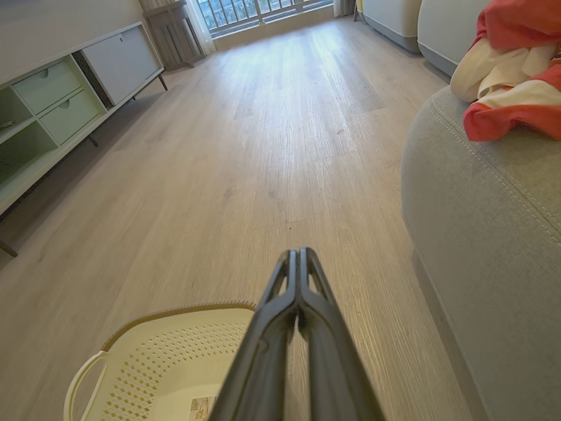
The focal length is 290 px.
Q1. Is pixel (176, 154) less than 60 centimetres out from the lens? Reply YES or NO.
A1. NO

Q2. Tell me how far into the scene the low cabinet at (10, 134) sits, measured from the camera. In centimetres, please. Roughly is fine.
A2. 115 centimetres

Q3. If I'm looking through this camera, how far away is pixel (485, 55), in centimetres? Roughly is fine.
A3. 28 centimetres

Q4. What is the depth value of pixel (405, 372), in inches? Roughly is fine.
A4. 18 inches

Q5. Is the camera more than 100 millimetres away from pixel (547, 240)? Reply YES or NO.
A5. YES

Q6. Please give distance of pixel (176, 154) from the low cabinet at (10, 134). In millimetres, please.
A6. 628 millimetres

